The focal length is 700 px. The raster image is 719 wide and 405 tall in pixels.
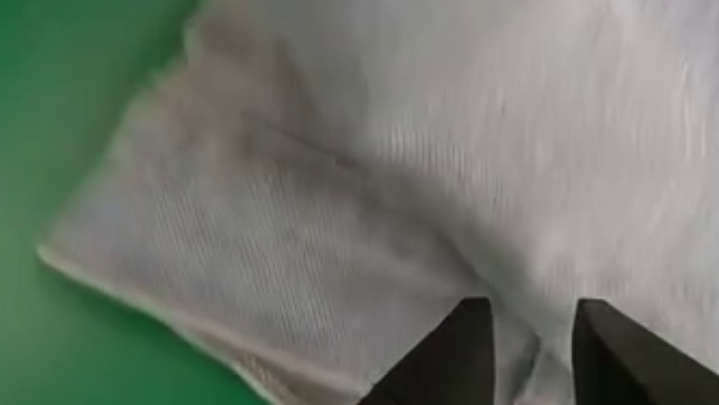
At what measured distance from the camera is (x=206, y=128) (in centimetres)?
14.0

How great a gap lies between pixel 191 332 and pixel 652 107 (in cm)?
10.5

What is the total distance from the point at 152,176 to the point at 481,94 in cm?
6.5

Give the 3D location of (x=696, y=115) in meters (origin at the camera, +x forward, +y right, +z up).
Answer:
(0.142, 0.072, 0.019)

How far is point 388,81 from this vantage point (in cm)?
12.4

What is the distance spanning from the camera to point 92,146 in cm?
15.3

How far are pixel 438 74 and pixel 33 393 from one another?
9.8cm

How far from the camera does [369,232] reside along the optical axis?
13.8 centimetres

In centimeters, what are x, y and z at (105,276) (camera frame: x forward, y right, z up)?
(14.2, -4.8, -1.4)

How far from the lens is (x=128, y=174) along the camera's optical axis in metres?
0.143

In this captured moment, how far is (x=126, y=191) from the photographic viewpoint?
14.3 cm

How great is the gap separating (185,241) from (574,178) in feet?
0.251

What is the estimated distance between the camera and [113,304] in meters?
0.150

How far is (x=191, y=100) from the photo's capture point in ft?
0.461

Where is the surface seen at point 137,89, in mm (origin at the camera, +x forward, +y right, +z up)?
(160, -48, 25)

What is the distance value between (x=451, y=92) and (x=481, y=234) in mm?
27

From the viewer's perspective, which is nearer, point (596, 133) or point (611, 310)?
point (611, 310)

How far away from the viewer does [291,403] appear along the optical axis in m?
0.152

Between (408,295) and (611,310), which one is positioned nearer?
(611,310)

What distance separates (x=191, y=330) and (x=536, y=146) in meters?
0.076
